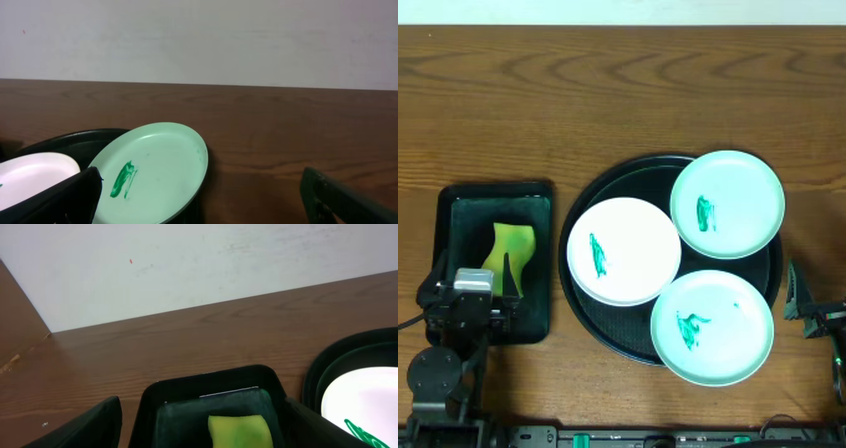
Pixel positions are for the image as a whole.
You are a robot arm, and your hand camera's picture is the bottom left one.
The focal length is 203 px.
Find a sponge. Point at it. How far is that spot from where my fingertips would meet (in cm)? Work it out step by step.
Where the fingertips would meet: at (198, 408), depth ≈ 9.5 cm
Sponge: at (239, 432), depth ≈ 22.6 cm
Ahead = object depth - fingertip depth = 22.6 - 9.5 = 13.1 cm
Right of the fingertips ≈ 4.5 cm
Down from the fingertips ≈ 7.4 cm
Total distance = √(ahead² + right² + down²) = √(13.1² + 4.5² + 7.4²) = 15.7 cm
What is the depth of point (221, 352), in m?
0.411
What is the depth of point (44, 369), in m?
0.501
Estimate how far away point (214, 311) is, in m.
0.574
